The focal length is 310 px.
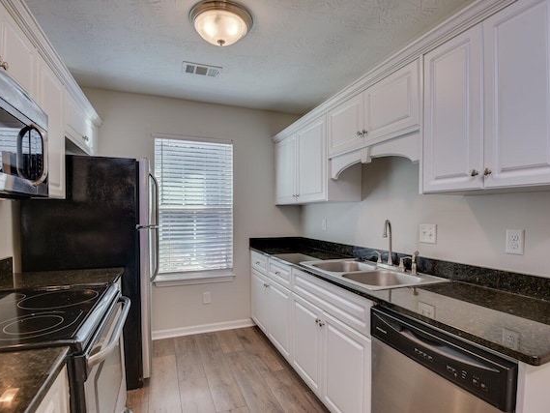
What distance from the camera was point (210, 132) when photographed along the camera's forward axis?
11.0 feet

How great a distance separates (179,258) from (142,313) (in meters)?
0.98

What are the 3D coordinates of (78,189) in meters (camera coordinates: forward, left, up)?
(2.16, 1.36, 0.12)

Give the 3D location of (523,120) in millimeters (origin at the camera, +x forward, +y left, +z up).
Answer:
(1149, -953, 330)

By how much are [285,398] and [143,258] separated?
1.43 m

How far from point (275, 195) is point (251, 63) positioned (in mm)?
1575

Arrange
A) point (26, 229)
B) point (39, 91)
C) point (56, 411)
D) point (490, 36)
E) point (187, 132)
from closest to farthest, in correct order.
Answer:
point (56, 411) → point (490, 36) → point (39, 91) → point (26, 229) → point (187, 132)

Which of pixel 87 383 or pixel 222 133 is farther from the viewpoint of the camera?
pixel 222 133

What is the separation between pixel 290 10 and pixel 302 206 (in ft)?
7.40

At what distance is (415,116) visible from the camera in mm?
1622

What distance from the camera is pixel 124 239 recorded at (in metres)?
2.24

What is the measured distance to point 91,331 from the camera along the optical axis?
1.13 meters

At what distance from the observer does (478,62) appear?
4.31 ft

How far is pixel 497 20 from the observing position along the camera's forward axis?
124 cm

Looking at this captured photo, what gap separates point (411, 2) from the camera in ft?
5.46

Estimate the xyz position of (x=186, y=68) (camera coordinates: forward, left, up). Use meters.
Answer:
(2.50, 0.72, 1.12)

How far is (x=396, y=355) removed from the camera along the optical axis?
1.30m

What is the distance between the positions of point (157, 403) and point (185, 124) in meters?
2.51

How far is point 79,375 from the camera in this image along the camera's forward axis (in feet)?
3.27

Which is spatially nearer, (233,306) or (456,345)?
(456,345)

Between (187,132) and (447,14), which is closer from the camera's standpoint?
(447,14)

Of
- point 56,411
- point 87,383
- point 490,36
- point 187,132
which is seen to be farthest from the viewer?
point 187,132

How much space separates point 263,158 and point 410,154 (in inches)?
83.4
